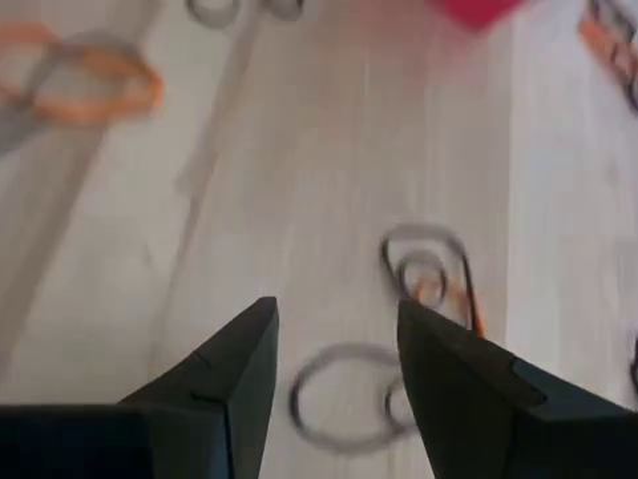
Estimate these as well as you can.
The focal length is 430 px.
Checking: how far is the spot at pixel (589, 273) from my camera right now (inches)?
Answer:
12.1 in
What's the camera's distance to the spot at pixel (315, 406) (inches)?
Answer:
7.5 in
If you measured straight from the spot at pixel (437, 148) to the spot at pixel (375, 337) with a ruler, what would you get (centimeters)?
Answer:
12.7 cm
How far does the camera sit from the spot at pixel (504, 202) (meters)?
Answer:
0.285 m
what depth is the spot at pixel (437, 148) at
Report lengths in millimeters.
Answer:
270 mm
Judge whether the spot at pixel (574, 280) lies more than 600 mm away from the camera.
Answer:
No
